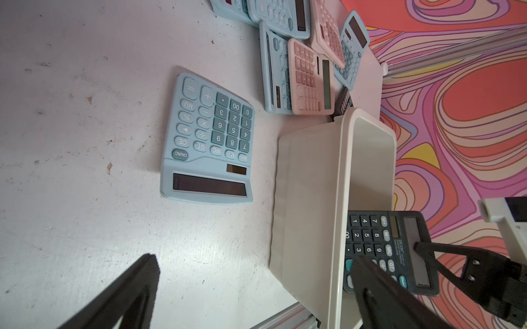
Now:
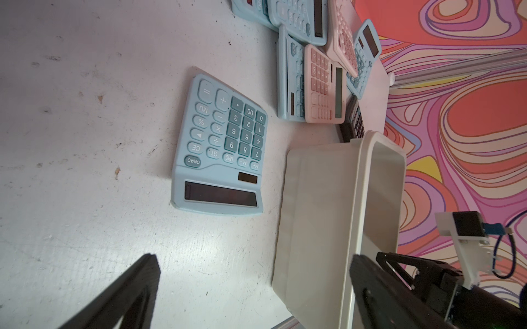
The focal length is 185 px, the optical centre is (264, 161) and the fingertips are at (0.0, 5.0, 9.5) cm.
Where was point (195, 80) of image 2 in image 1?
[179, 78]
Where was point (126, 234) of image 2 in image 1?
[121, 225]
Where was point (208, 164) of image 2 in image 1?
[196, 157]
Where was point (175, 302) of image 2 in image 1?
[172, 290]
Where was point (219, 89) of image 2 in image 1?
[203, 86]
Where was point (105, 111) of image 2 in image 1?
[95, 110]
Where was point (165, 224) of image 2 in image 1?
[158, 216]
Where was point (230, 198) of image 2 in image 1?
[219, 188]
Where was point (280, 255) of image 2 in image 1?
[276, 237]
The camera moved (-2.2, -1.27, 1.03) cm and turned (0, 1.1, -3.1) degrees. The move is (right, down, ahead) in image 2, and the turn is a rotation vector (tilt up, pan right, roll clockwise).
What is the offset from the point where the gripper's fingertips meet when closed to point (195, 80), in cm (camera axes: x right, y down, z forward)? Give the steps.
In image 1: (179, 78)
Lens distortion: small
Without the rotation = (179, 78) rotated by (0, -1.1, 3.1) degrees = (179, 73)
Shift in x = 179 - 195 = -16 px
Pixels from centre = 179 - 264 = -85 px
Depth = (focal length × move right - pixels from centre × move ahead) / shift = (185 × (-2.2) - (-85) × 1.03) / (-16) = (-407 - (-87.55)) / (-16) = -319.45 / (-16) = 20.0 cm
Right of the camera ≈ -7.5 cm
Down from the camera ≈ -8.3 cm
From the fingertips = (right, down, depth) - fingertips = (-7.5, -8.3, 20.0) - (0.0, 5.0, 9.5) = (-7.5, -13.3, 10.5) cm
Is that point where the fingertips would close? no
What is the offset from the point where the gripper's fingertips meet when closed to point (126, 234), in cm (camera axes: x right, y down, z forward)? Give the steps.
In image 1: (121, 225)
Lens distortion: small
Without the rotation = (121, 225) rotated by (0, -1.1, 3.1) degrees = (112, 218)
Shift in y = 218 - 234 = -16 px
Pixels from centre = 218 - 161 = 57 px
Depth = (focal length × move down - pixels from centre × move ahead) / shift = (185 × (-1.27) - 57 × 1.03) / (-16) = (-234.95 - 58.71) / (-16) = -293.66 / (-16) = 18.4 cm
Right of the camera ≈ -13.8 cm
Down from the camera ≈ 6.8 cm
From the fingertips = (right, down, depth) - fingertips = (-13.8, 6.8, 18.4) - (0.0, 5.0, 9.5) = (-13.8, 1.8, 8.9) cm
Is that point where the fingertips would close? no
